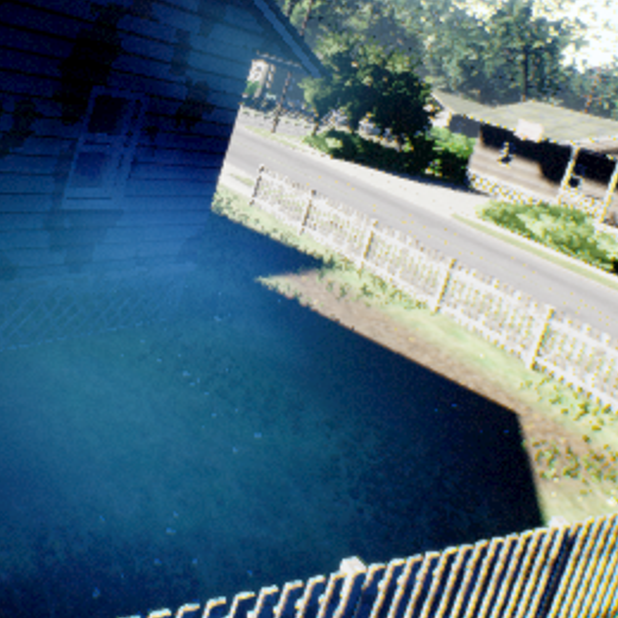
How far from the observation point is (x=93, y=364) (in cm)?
995

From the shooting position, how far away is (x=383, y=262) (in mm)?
19021

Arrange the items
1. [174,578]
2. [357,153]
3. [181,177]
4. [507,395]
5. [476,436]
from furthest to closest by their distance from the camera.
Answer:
[357,153] > [507,395] > [476,436] > [181,177] > [174,578]

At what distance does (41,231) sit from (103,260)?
1.29 m

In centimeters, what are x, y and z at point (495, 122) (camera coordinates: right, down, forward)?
(1203, -1236, 4970)

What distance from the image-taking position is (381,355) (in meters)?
14.0

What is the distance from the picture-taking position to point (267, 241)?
19.3 metres

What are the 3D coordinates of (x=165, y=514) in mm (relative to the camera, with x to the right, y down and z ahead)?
(-1405, 1866, 7677)

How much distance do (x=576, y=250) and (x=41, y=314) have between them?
26529mm

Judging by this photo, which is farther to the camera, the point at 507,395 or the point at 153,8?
the point at 507,395

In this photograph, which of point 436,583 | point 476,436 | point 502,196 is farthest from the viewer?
point 502,196

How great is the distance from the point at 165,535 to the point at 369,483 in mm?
2982

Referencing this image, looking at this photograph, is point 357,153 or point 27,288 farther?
point 357,153

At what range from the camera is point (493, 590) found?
22.7 feet

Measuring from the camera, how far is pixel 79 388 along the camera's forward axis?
9259mm

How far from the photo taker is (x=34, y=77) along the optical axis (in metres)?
7.80

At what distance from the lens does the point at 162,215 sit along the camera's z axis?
35.4ft

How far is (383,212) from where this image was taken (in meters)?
29.5

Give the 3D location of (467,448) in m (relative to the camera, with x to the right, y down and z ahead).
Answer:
(2.11, 1.78, 11.50)

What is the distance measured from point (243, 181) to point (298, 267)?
9.05m

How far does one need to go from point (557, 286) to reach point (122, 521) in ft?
69.1

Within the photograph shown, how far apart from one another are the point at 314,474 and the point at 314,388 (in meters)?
2.45
